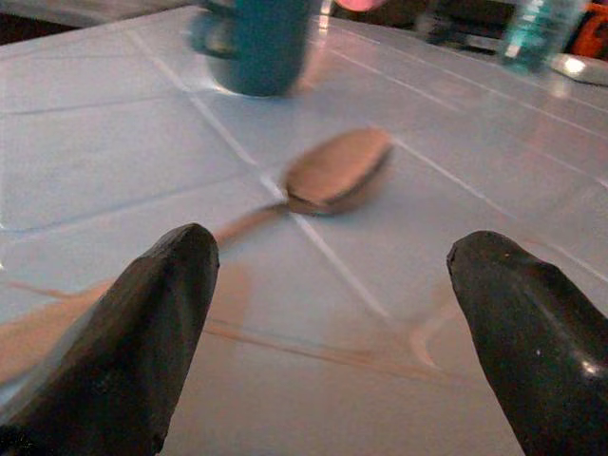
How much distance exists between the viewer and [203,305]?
0.092 metres

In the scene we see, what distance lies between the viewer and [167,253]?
0.254ft

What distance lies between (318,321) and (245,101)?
19.4cm

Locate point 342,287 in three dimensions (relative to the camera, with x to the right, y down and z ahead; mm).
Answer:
(14, 24, 140)

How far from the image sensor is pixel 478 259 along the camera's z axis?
0.088 meters

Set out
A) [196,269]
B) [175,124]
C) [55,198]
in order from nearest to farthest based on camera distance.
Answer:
[196,269] → [55,198] → [175,124]

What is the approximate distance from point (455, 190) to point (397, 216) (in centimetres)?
5.4

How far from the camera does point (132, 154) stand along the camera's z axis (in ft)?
0.636

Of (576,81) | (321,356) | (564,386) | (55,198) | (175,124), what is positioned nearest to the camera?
(564,386)

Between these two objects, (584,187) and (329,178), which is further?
(584,187)

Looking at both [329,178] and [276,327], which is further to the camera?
[329,178]

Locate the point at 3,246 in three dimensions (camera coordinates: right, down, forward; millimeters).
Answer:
(-104, 8, 132)

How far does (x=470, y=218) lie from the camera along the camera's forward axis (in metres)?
0.194

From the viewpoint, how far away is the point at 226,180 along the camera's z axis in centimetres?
18.6

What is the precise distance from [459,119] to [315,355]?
0.867 feet

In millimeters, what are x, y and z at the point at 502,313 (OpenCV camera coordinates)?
(41, 19, 79)

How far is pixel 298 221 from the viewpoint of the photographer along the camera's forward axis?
167mm

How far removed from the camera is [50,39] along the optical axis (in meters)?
0.325

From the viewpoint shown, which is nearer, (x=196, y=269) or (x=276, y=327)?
(x=196, y=269)

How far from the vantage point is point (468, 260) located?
92 mm

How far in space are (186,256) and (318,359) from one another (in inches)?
2.17

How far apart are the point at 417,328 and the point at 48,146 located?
0.190 meters
